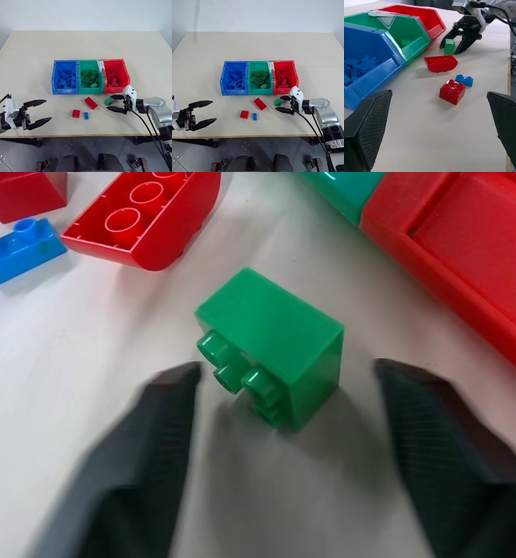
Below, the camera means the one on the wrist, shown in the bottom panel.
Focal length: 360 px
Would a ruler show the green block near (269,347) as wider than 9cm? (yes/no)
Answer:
No.
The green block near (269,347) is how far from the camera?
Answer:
Roughly 8.7cm.
